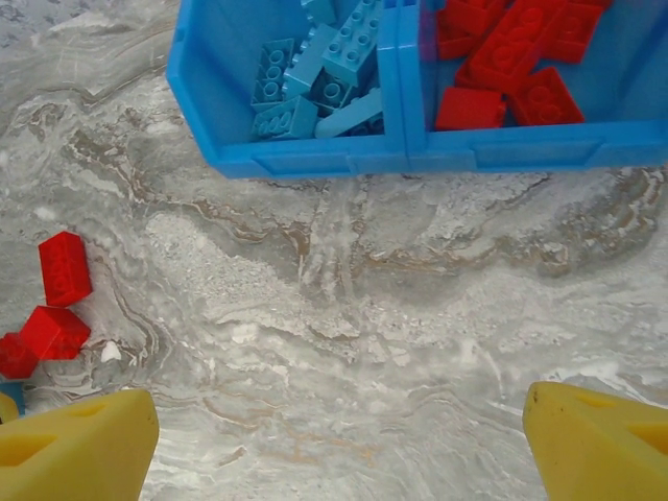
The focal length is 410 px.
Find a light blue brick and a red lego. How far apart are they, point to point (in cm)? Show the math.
Light blue brick: pixel (349, 57), depth ≈ 30.4 cm
Red lego: pixel (66, 276), depth ≈ 36.8 cm
Gap in the image plane ≈ 30.5 cm
Depth gap = 36.8 - 30.4 = 6.4 cm
Distance = sqrt(gap in the image plane^2 + depth gap^2) = sqrt(30.5^2 + 6.4^2) = 31.2 cm
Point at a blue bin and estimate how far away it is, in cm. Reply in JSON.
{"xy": [618, 86], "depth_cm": 28.3}
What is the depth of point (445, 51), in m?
0.315
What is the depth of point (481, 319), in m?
0.279
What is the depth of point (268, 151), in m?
0.295
